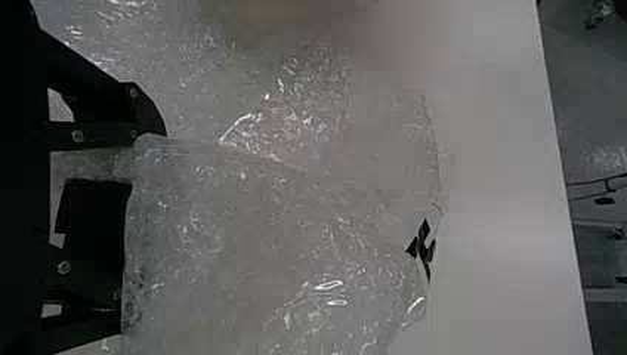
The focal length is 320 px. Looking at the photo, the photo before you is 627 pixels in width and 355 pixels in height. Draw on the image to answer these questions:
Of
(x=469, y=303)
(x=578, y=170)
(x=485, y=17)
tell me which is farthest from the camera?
(x=578, y=170)

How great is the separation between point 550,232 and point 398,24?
0.855 feet

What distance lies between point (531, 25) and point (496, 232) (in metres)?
0.30

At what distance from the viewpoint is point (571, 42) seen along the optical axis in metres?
2.03

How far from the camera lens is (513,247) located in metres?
0.29

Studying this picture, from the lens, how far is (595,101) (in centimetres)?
192.1

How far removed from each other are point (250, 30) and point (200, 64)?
0.06m

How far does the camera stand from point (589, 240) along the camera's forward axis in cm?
148.7

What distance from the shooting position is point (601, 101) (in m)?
1.94

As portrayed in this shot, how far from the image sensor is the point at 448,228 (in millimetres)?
276

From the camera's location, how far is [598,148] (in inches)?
70.68

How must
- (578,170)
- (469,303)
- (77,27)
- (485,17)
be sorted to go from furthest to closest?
(578,170) → (485,17) → (469,303) → (77,27)

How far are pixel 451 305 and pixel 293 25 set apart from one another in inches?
10.54

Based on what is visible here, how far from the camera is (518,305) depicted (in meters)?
0.28

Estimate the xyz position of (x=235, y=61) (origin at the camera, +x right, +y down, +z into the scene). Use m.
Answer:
(-0.063, -0.088, 0.246)

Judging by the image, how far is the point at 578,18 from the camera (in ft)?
7.03

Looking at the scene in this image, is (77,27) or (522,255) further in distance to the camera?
(522,255)

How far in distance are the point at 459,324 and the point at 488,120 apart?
205mm

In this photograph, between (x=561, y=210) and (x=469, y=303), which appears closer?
(x=469, y=303)

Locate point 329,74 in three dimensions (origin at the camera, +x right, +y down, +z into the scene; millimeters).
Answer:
(9, -85, 269)

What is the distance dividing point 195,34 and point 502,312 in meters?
0.34

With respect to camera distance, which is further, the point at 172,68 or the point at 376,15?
the point at 376,15

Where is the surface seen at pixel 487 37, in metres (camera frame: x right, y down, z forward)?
(0.199, -0.163, 0.375)
